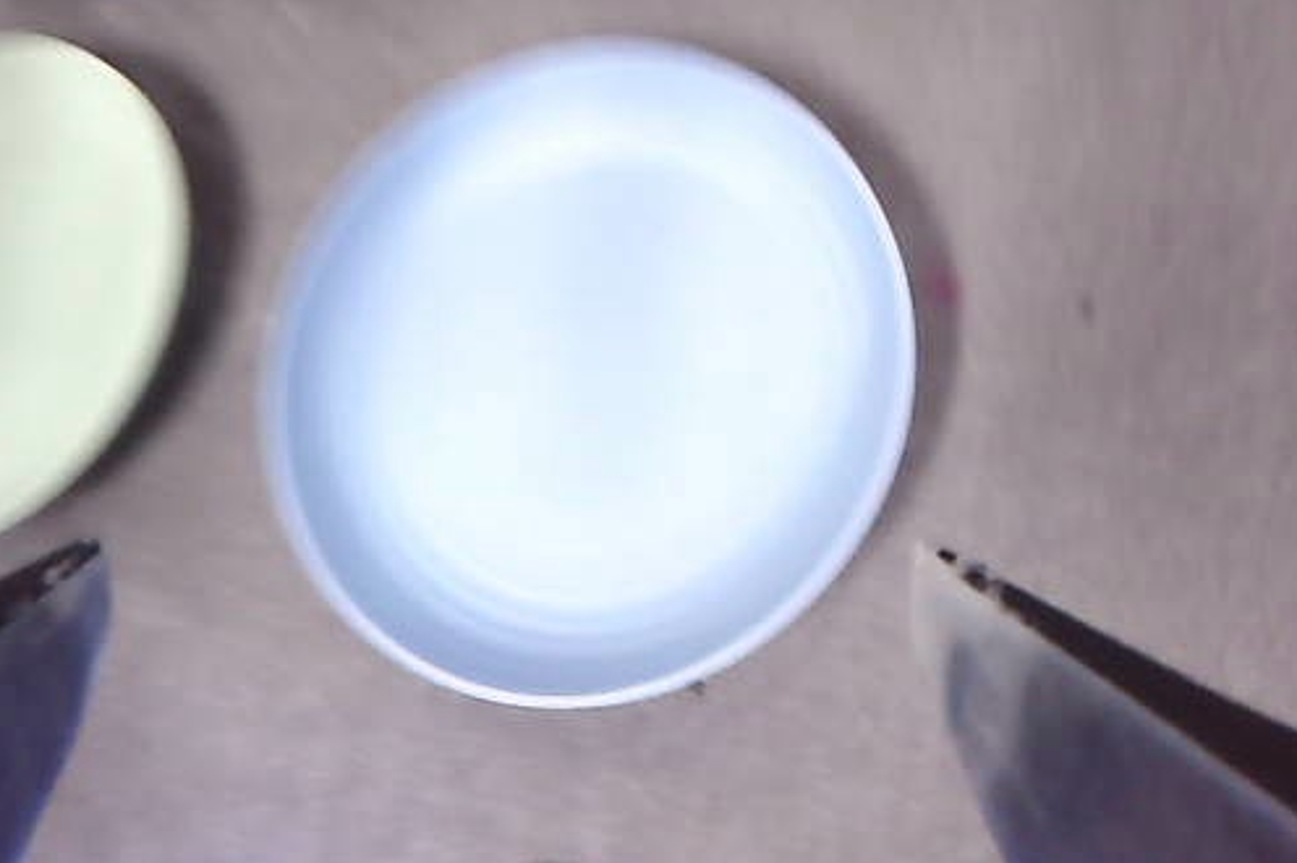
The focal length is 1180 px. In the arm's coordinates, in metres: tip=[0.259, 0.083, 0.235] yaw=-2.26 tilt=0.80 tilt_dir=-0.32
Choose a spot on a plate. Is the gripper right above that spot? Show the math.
Plate: at (589, 375)
Going straight down, the gripper lands at: (806, 706)
Offset right in the picture ≈ -0.059 m
Offset up in the picture ≈ 0.100 m
Picture right, in the arm's axes = (cos(yaw), sin(yaw)) = (cos(-2.26), sin(-2.26)) = (-0.636, -0.772)
Picture up, in the arm's axes = (-sin(yaw), cos(yaw)) = (0.772, -0.636)
Move = offset right · picture right + offset up · picture up = -0.059 · (-0.636, -0.772) + 0.100 · (0.772, -0.636) = (0.115, -0.018) m
Target = tip + move = (0.259, 0.083) + (0.115, -0.018) = (0.374, 0.065) m
Length of the move = √(0.115² + (-0.018)²) = 0.116 m
Lined up (within 0.02 m)? 0.116 ≥ 0.02, so no
